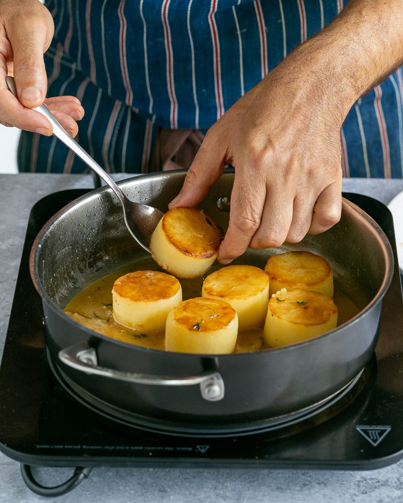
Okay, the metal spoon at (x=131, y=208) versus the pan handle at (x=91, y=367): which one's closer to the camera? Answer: pan handle
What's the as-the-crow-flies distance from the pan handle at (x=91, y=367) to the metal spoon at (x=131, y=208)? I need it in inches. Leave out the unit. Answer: 8.8
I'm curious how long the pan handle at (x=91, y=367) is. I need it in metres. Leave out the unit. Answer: 0.105
